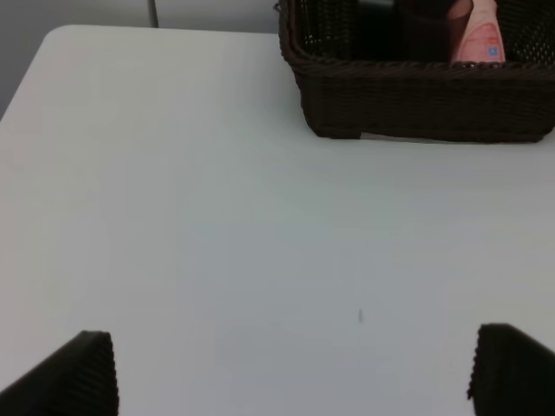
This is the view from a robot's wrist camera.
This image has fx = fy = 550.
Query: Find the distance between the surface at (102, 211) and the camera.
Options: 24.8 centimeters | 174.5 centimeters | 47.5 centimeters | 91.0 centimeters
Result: 47.5 centimeters
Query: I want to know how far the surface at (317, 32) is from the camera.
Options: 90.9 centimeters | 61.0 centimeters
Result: 61.0 centimeters
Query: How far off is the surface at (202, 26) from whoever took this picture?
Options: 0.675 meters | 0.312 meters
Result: 0.675 meters
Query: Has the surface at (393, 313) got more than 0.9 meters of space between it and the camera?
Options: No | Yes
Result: No
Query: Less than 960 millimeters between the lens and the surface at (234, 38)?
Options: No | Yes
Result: Yes
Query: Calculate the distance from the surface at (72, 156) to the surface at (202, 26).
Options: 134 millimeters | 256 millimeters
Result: 256 millimeters
